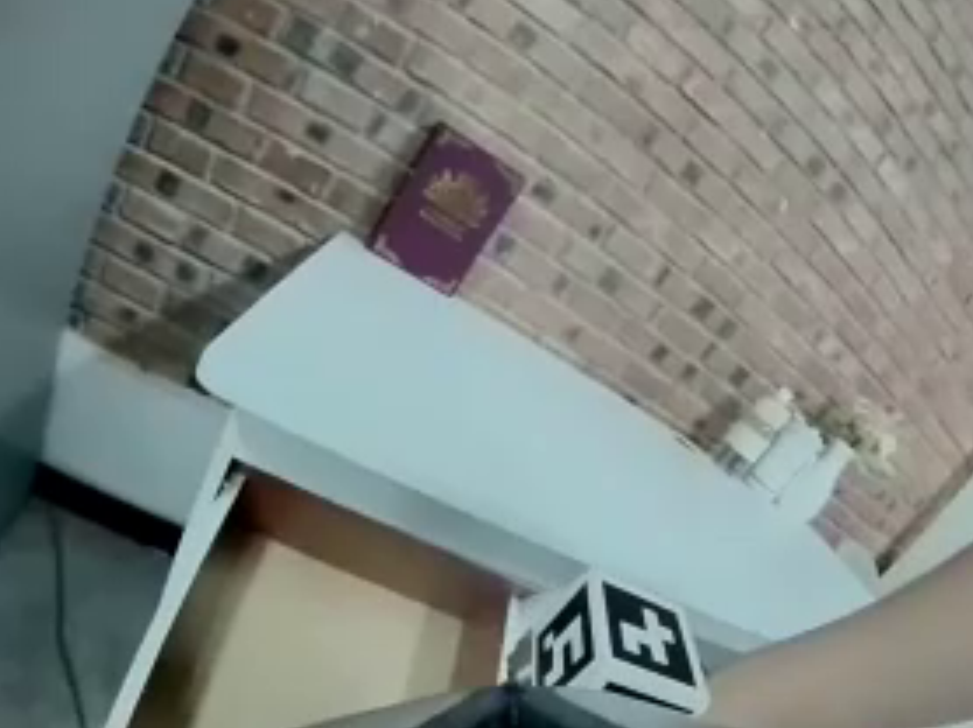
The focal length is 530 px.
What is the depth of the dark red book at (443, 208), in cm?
80.3
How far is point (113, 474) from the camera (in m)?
0.87
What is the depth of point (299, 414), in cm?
31.3
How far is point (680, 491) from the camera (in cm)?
72.1
